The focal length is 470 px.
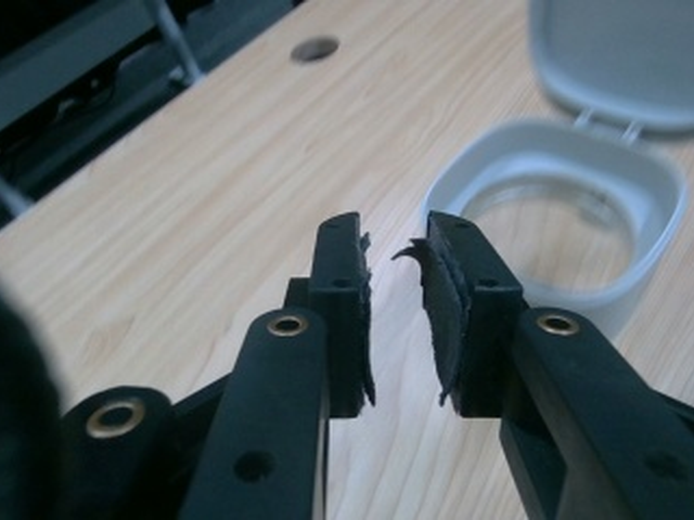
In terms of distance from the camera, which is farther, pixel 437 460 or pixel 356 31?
pixel 356 31

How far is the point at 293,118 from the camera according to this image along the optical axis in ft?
1.330

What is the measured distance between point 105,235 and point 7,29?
172.6cm

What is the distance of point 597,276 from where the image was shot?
249 millimetres

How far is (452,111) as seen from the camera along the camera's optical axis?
1.189 ft

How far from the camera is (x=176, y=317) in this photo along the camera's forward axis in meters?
0.300

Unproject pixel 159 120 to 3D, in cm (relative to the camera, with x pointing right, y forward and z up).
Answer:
(-17.9, 45.5, 13.4)

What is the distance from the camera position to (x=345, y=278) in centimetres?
8.6

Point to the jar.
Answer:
[660, 232]

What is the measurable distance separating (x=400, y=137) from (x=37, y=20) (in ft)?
6.034

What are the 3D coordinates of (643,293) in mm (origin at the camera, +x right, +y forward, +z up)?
(153, 237, -17)

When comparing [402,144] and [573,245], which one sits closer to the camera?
[573,245]

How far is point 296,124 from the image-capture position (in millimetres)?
399

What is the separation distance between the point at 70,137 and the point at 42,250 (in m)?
1.877

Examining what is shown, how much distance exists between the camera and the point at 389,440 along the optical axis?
22.2cm

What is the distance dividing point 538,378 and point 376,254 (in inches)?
8.95

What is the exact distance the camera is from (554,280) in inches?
9.96

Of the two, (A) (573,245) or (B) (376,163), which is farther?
(B) (376,163)
